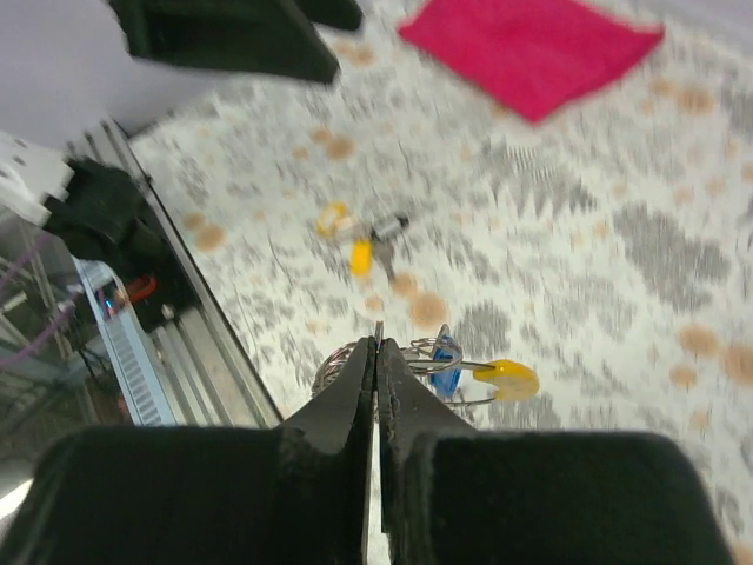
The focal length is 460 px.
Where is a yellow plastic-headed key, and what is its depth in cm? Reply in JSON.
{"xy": [361, 247], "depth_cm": 52.2}
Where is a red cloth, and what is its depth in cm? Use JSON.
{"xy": [537, 53], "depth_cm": 59.5}
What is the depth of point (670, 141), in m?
0.52
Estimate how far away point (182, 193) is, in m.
0.62
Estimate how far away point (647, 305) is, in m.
0.44
